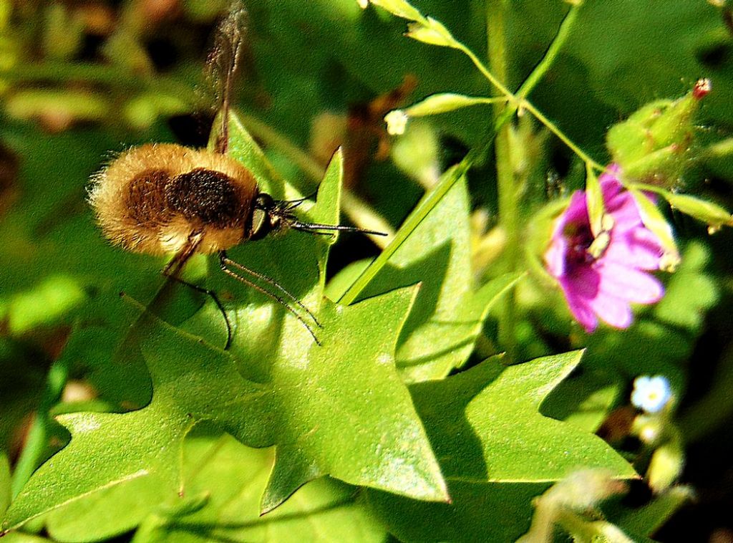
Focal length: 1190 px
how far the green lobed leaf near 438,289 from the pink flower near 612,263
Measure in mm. 14
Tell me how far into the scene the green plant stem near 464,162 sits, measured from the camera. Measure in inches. 2.9
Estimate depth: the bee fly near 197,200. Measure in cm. 6.6
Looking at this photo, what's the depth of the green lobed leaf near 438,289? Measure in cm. 7.6
